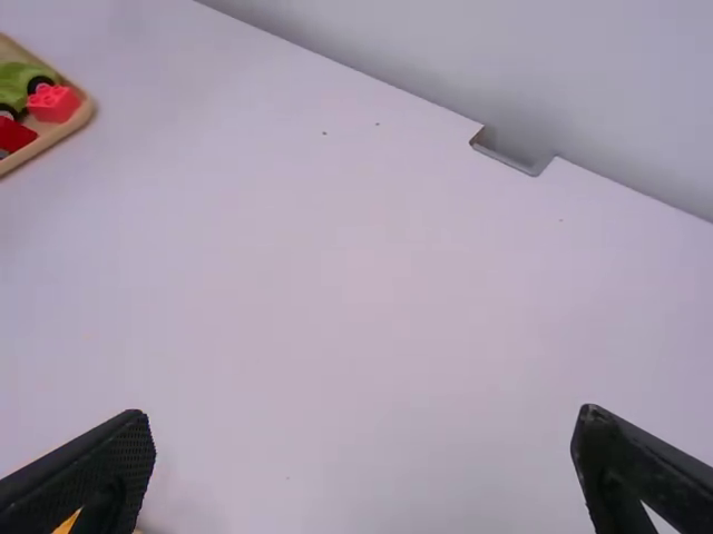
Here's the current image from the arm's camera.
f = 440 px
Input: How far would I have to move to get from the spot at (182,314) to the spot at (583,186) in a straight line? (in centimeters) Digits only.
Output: 30.9
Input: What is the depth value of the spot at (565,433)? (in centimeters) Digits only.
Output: 23.7
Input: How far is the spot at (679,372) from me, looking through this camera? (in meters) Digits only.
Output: 0.249
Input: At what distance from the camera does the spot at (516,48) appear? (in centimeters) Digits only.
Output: 33.3
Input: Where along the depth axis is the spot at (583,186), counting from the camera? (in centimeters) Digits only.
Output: 33.1
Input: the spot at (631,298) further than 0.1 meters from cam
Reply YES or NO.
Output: YES
